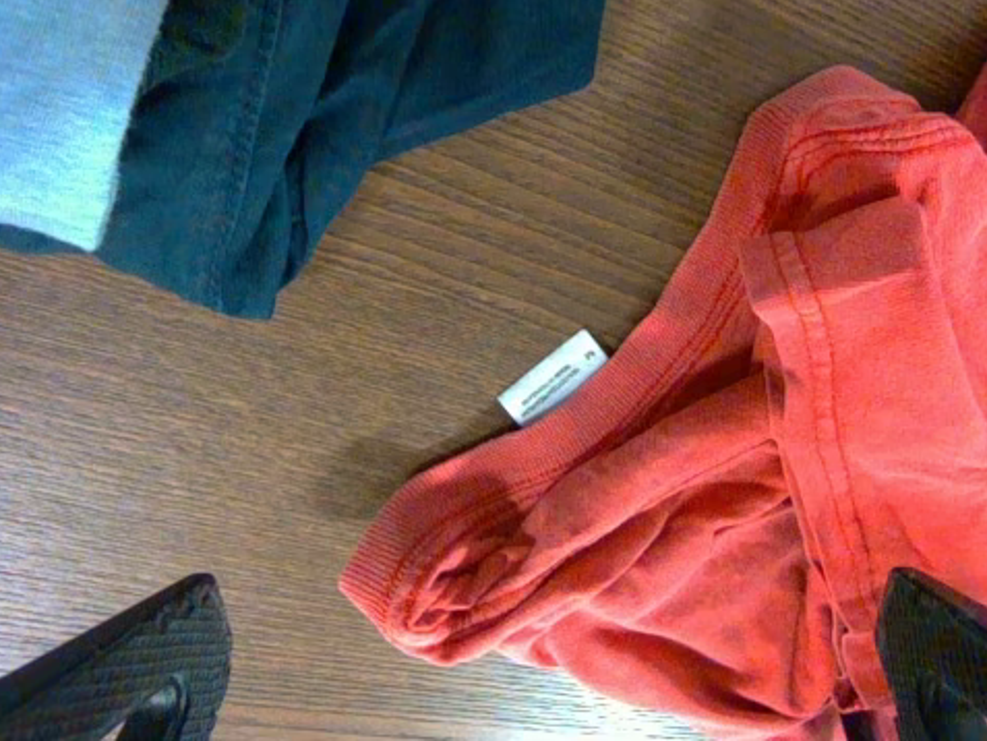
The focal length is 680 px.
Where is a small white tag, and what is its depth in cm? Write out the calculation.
Pixel: (578, 359)
Endpoints: (512, 414), (596, 344)
Apparent size = √((596 - 512)² + (414 - 344)²) = 109 px
Physical size ≈ 3.3 cm
Depth = focal length · physical size / apparent size = 680 · 3.3 / 109 = 20.6 cm
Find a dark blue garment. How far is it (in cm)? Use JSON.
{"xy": [352, 77], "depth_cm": 14.4}
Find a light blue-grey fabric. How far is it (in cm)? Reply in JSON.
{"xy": [15, 65], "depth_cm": 9.8}
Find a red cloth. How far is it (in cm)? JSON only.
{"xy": [909, 386], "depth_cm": 17.1}
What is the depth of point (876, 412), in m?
0.177
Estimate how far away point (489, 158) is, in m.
0.180
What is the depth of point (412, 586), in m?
0.180
